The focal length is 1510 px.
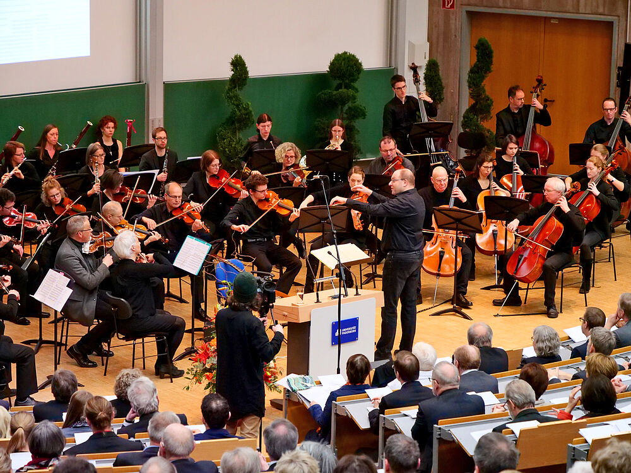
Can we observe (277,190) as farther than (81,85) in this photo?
No

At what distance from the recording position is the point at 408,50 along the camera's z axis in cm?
2638

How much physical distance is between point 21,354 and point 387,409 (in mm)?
3765

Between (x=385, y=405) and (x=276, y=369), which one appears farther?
(x=276, y=369)

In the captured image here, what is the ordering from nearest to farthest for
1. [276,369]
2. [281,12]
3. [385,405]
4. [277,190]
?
[385,405], [276,369], [277,190], [281,12]

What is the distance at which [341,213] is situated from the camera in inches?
562

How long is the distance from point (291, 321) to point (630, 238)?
11.4 m

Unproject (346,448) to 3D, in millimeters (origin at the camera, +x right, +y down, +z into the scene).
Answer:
(193, 1335, 9491)

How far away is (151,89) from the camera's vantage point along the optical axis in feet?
68.3

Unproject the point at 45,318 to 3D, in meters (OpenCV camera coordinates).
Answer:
(-2.76, 0.84, 15.40)

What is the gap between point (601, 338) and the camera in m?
10.4

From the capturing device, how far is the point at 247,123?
21.8 meters

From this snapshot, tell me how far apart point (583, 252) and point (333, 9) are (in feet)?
30.7

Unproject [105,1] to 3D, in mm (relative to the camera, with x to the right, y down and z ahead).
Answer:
(-2809, -3138, 20097)

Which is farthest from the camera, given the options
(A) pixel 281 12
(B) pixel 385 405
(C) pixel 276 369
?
(A) pixel 281 12

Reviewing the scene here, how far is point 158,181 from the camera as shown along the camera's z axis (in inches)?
681

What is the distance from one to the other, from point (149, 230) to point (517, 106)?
30.7 feet

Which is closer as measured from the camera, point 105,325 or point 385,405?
point 385,405

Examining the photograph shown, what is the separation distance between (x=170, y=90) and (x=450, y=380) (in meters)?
13.1

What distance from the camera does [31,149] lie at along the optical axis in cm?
1874

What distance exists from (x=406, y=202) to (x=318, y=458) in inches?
240

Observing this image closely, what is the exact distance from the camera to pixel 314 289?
16.5m

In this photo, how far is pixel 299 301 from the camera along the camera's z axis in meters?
12.1
